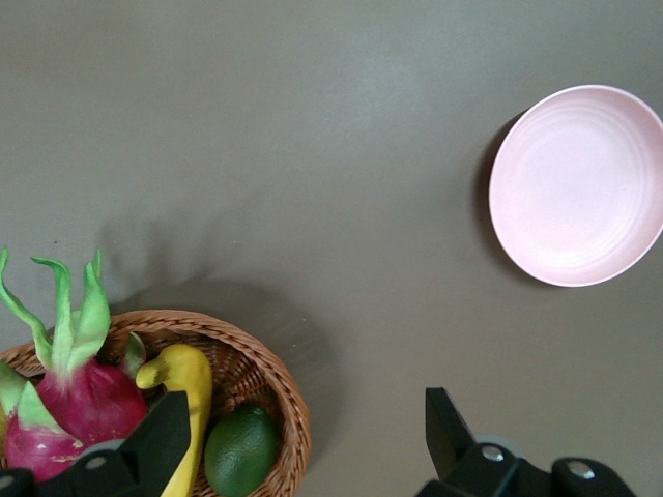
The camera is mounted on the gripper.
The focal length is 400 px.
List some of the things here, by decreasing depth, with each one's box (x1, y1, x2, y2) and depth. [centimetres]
pink plate: [489, 85, 663, 287], 41.2 cm
wicker basket: [0, 310, 311, 497], 39.7 cm
yellow banana: [136, 344, 212, 497], 31.8 cm
pink dragon fruit: [0, 247, 147, 481], 29.5 cm

